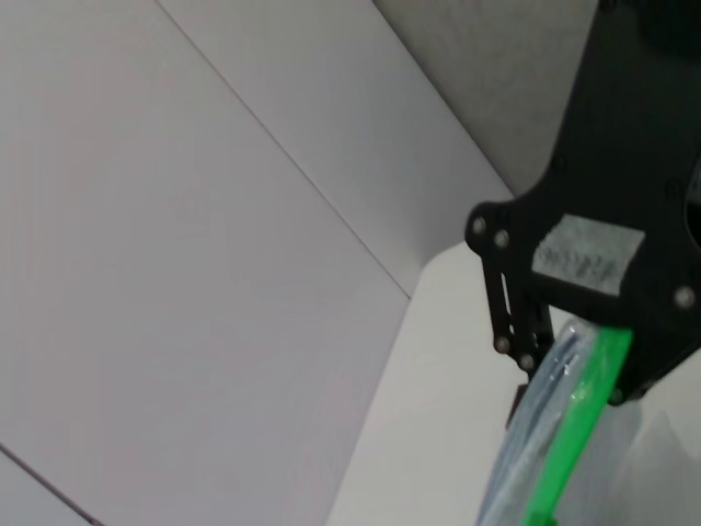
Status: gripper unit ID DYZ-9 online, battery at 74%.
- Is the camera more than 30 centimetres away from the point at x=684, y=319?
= No.
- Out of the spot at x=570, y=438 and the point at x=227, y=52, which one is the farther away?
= point at x=227, y=52
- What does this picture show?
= A black robotic gripper with a grey label on it is holding a bright green strip and some clear plastic over a white surface, with pale panels to the left.
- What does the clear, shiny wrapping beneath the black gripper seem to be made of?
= It seems to be made of thin, transparent plastic.
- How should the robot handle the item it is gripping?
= It should keep a steady but gentle hold and move slowly, so the thin, flexible material doesn't slip or tear.
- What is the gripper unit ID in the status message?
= DYZ-9
